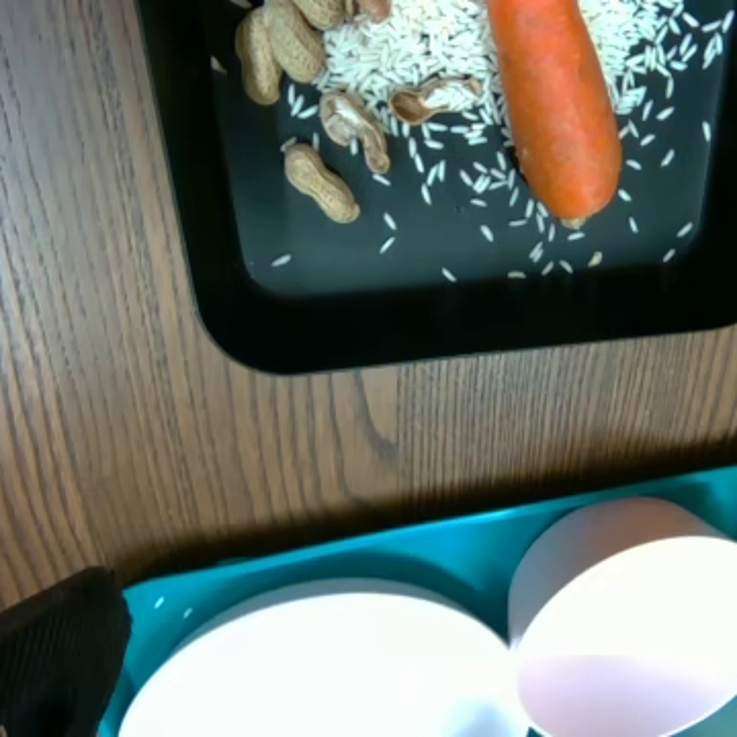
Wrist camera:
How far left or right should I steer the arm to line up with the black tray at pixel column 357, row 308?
0.030 m to the left
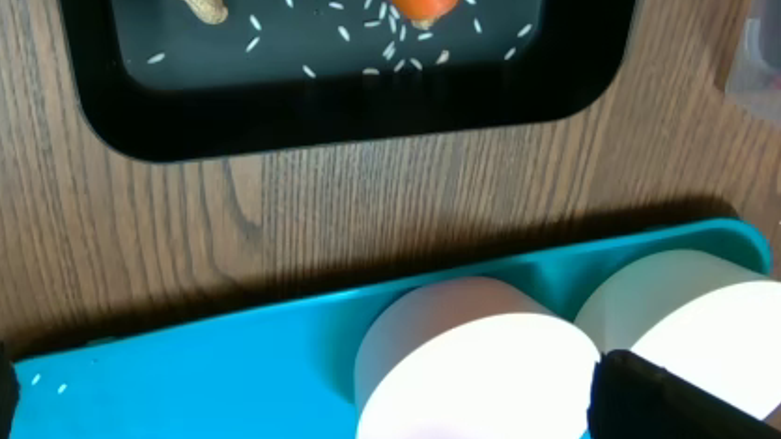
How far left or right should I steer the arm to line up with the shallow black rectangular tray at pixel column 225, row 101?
0.030 m to the left
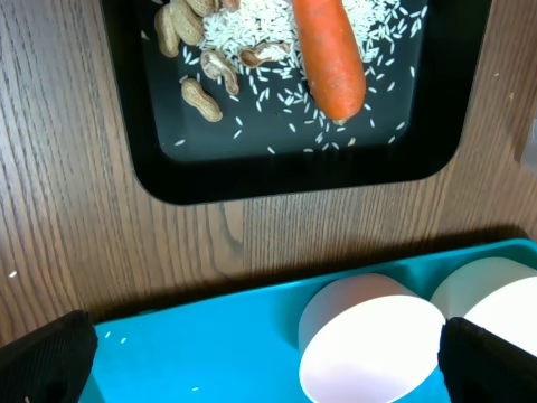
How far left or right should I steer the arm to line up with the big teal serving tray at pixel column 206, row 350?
0.051 m to the left
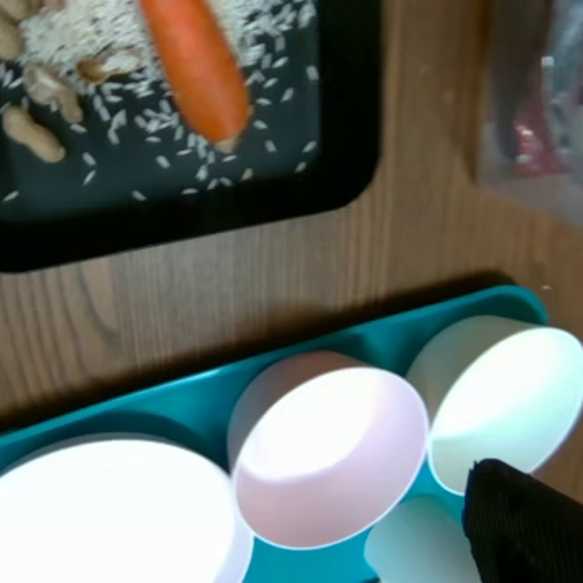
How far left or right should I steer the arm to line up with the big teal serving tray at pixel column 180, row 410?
0.021 m to the left
